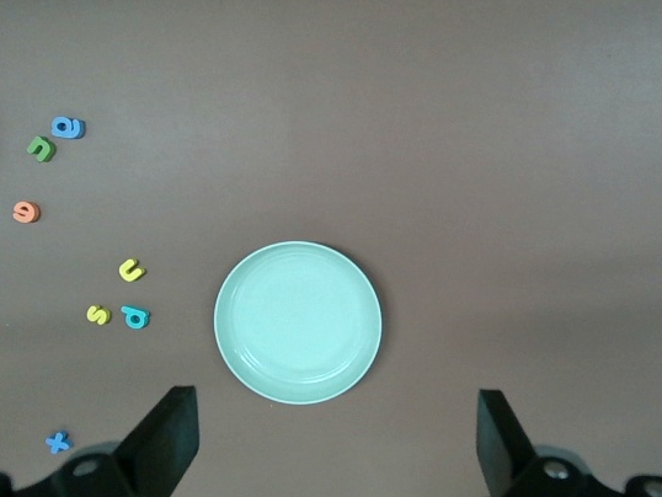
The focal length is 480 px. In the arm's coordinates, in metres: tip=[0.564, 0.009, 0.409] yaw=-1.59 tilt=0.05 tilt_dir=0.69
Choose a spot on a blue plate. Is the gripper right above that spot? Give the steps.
Blue plate: at (298, 311)
Where the gripper would land: (371, 249)
Error right in the image ≈ -0.090 m
Error up in the image ≈ -0.075 m
Image right, in the arm's axes = (cos(yaw), sin(yaw)) = (cos(-1.59), sin(-1.59)) = (-0.019, -1.000)
Image up, in the arm's axes = (-sin(yaw), cos(yaw)) = (1.000, -0.019)
Move = error right * image right + error up * image up = -0.090 * (-0.019, -1.000) + (-0.075) * (1.000, -0.019) = (-0.073, 0.091) m
New position = tip + move = (0.564, 0.009) + (-0.073, 0.091) = (0.491, 0.100) m
Length of the move = sqrt((-0.073)^2 + 0.091^2) = 0.117 m
Lined up (within 0.02 m)? 0.117 >= 0.02, so no
